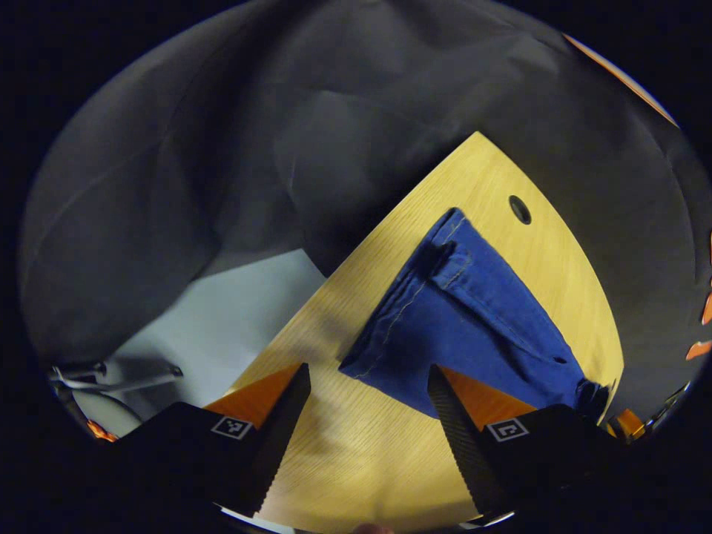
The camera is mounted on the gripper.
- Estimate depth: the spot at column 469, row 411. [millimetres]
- Roughly 77 millimeters.
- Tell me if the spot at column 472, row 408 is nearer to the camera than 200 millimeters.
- Yes.
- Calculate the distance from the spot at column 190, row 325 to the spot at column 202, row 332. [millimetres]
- Roughly 61 millimeters.
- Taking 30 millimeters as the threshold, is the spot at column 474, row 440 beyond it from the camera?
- Yes.
